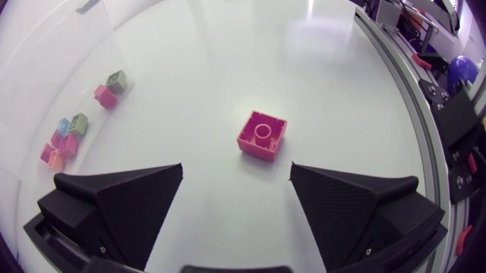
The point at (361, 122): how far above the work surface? 0 mm
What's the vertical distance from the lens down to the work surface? 140 mm
